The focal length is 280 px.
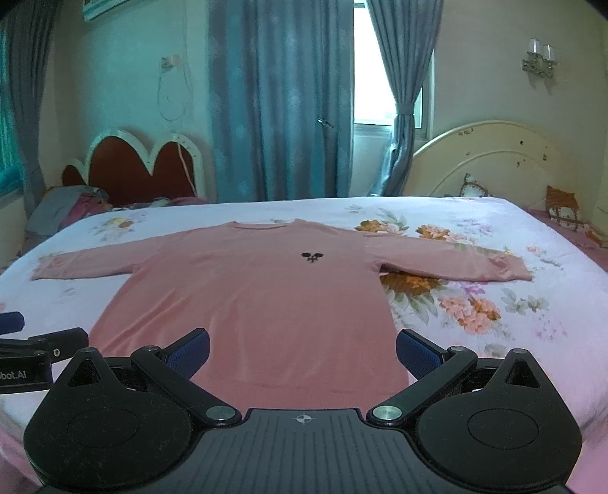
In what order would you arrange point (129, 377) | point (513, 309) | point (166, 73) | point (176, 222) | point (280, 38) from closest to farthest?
point (129, 377), point (513, 309), point (176, 222), point (280, 38), point (166, 73)

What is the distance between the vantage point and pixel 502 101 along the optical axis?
1274 mm

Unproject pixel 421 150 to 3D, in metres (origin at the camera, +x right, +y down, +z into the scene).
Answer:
(0.695, -0.670, 1.480)

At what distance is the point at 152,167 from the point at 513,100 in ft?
8.127

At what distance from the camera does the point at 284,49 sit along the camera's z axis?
122.4 cm

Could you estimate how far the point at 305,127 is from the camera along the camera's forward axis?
1465 millimetres

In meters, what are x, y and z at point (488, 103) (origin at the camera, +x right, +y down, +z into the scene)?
(1.181, -1.026, 1.301)

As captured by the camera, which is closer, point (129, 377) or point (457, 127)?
point (129, 377)

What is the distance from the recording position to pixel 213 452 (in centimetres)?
4.4

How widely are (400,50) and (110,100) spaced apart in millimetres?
1964

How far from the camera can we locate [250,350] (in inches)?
13.66

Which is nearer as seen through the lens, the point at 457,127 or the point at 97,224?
the point at 97,224

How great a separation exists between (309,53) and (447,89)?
86.1 centimetres

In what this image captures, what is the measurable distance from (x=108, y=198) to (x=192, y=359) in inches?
83.32

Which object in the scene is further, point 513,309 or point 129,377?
point 513,309

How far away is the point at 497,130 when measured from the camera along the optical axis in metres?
1.339

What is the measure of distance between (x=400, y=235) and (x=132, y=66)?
80.25 inches

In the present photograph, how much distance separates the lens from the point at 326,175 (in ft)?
5.148

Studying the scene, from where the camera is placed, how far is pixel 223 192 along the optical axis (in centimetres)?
166.5

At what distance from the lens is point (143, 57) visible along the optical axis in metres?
1.296

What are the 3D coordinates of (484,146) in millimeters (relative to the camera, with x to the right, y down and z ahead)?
(1133, -736, 1401)

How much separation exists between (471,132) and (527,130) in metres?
0.497

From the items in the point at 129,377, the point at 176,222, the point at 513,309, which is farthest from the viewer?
the point at 176,222
